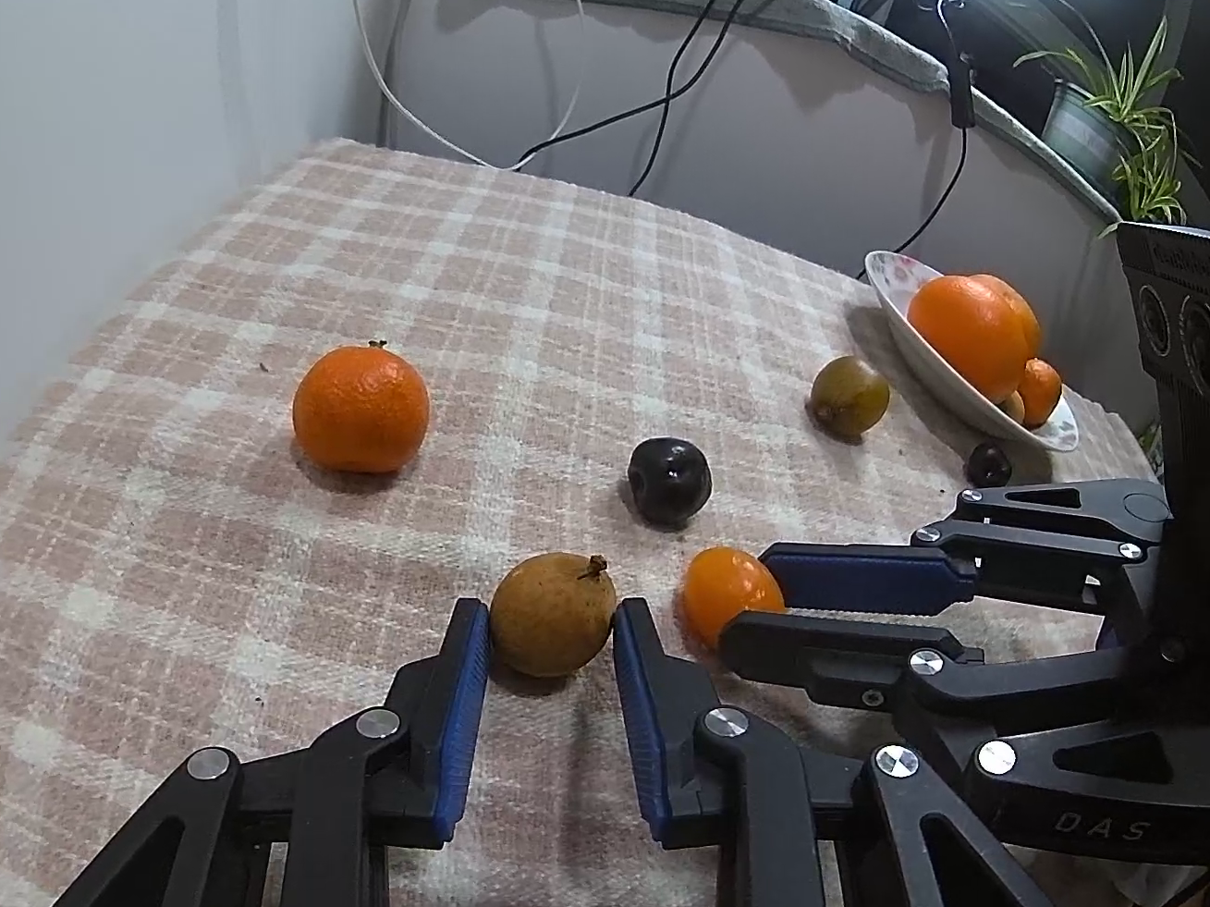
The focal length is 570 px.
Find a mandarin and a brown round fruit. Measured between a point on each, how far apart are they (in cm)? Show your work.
Mandarin: at (360, 407), depth ≈ 13.4 cm
Brown round fruit: at (553, 612), depth ≈ 11.1 cm
Offset in the image plane ≈ 6.4 cm
Depth offset = 13.4 - 11.1 = 2.3 cm
Straight-line distance = sqrt(offset in the image plane^2 + depth offset^2) = sqrt(6.4^2 + 2.3^2) = 6.8 cm
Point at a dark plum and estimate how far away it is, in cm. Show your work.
Location: (667, 479)
Edges: (669, 437), (669, 530)
Apparent span = 530 - 437 = 93 px
Actual span ≈ 2.7 cm
Distance from the camera = focal length * actual span / apparent span = 570 * 2.7 / 93 = 16.5 cm
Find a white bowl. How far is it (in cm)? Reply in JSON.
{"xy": [950, 384], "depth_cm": 22.9}
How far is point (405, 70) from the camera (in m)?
0.395
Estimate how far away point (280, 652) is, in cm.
11.3
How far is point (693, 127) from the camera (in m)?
0.419
